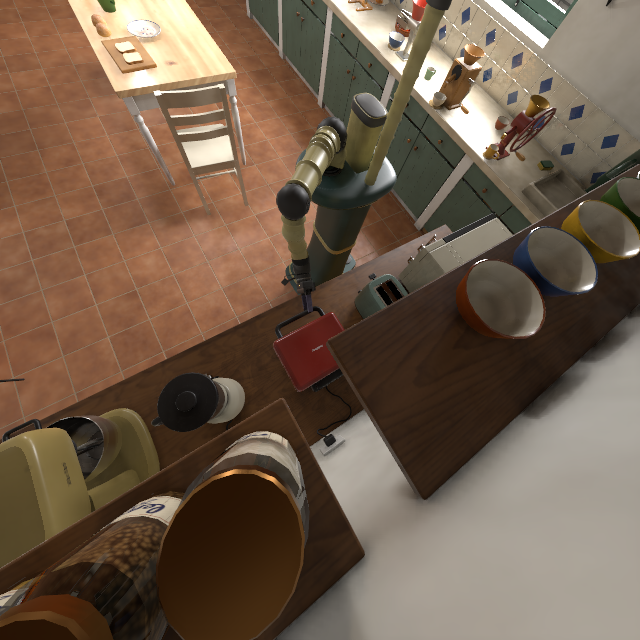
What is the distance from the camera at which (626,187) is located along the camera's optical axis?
53.6 cm

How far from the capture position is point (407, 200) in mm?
2451

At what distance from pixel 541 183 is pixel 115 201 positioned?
3515 mm

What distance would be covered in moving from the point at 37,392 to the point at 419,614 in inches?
97.62

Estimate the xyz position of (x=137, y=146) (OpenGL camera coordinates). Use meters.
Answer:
(-1.877, 1.784, -2.368)

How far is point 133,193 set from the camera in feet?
7.177

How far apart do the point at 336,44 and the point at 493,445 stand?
3.574 meters

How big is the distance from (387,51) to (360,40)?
0.985ft

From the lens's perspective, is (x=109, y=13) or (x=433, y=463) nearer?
(x=433, y=463)

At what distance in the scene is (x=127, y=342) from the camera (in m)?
1.768

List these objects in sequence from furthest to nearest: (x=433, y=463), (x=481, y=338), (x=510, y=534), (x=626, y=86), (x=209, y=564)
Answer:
1. (x=626, y=86)
2. (x=481, y=338)
3. (x=433, y=463)
4. (x=510, y=534)
5. (x=209, y=564)

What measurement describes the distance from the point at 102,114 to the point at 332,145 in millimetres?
3284

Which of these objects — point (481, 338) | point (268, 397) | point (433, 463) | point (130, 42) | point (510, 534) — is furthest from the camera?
point (130, 42)

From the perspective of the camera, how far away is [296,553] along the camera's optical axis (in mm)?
144

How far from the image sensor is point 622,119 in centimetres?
148.5

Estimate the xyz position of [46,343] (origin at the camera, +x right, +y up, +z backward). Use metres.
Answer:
(-2.010, -0.173, -1.692)

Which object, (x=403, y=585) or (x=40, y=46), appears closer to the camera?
(x=403, y=585)

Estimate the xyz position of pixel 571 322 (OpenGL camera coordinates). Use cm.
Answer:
(48.5, -0.5, -44.4)

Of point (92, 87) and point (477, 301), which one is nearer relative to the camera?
point (477, 301)

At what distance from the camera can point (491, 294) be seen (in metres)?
0.424

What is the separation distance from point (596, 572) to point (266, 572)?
0.232 metres

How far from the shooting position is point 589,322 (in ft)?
1.475

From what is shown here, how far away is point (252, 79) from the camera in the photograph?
115.97 inches
